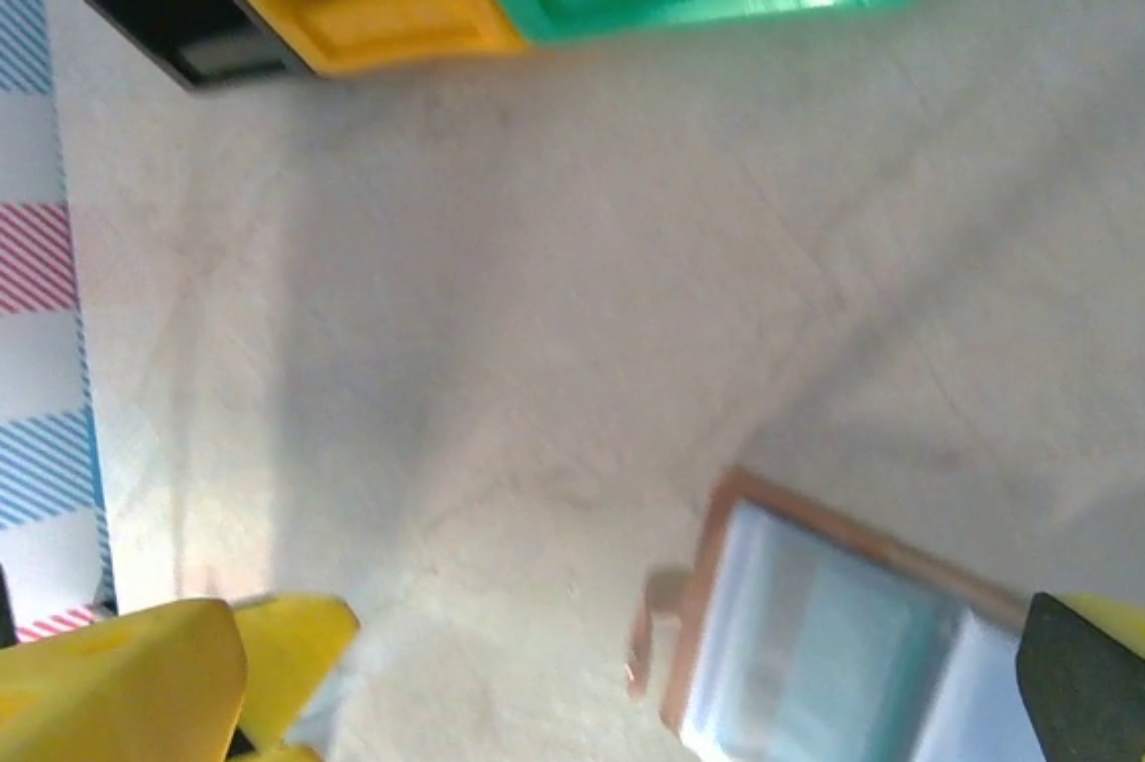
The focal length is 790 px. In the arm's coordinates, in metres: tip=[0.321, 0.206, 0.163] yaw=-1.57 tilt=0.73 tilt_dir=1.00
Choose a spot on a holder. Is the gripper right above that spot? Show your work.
Holder: at (850, 662)
Spot straight below the gripper: (969, 427)
Error right in the picture ≈ -0.029 m
Error up in the picture ≈ -0.072 m
Picture right, in the arm's axes = (cos(yaw), sin(yaw)) = (cos(-1.57), sin(-1.57)) = (0.001, -1.000)
Picture up, in the arm's axes = (-sin(yaw), cos(yaw)) = (1.000, 0.001)
Move = error right × picture right + error up × picture up = -0.029 × (0.001, -1.000) + (-0.072) × (1.000, 0.001) = (-0.072, 0.029) m
Target = tip + move = (0.321, 0.206) + (-0.072, 0.029) = (0.249, 0.235) m
Distance to move = √((-0.072)² + 0.029²) = 0.078 m
Lined up (within 0.02 m)? 0.078 ≥ 0.02, so no
